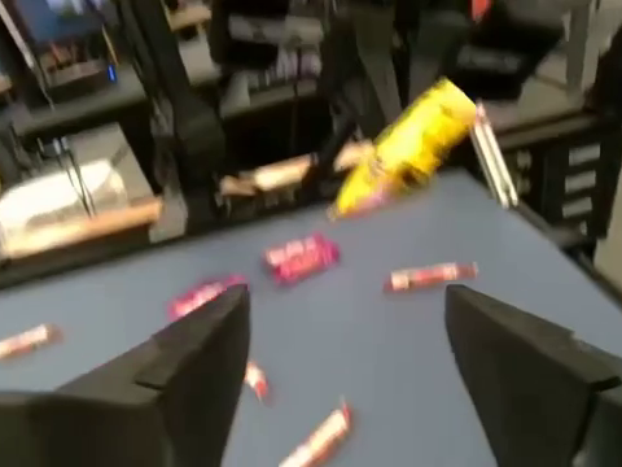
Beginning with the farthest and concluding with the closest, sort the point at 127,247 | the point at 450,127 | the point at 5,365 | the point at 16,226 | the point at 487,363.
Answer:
the point at 16,226
the point at 127,247
the point at 5,365
the point at 450,127
the point at 487,363

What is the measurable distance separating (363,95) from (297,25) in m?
0.050

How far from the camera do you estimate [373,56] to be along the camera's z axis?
0.205 meters

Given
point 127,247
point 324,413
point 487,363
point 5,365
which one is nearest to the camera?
point 487,363

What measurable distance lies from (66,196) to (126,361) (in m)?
1.779

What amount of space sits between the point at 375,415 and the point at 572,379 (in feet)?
0.864

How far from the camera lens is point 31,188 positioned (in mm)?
1735

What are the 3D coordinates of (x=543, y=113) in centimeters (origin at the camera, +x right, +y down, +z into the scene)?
(35.1, -18.1, 62.9)

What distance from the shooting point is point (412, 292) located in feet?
1.308

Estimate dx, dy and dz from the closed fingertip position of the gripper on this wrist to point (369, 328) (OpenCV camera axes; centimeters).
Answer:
(4.2, 6.5, 26.4)

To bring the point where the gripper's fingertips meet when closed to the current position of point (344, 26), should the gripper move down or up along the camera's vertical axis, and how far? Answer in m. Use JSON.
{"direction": "up", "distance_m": 0.120}

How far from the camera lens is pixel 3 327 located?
1.680ft

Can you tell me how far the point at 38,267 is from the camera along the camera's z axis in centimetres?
59.4

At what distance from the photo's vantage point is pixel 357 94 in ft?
0.737

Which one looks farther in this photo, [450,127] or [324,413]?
[324,413]

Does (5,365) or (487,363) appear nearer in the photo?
(487,363)

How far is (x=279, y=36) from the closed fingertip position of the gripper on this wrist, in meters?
0.166

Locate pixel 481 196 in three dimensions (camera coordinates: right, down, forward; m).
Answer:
(0.209, -0.045, 0.512)

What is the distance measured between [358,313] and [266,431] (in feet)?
0.438

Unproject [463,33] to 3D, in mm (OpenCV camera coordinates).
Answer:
(76, -100, 210)

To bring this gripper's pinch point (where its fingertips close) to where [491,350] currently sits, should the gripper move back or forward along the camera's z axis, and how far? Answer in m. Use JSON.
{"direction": "back", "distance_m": 0.023}

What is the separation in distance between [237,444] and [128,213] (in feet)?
1.610

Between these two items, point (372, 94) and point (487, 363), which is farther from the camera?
point (372, 94)

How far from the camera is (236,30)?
0.216m

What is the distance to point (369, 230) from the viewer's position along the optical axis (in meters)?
0.506

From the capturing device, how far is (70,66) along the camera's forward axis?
0.934 meters

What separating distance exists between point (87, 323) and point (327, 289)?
281 mm
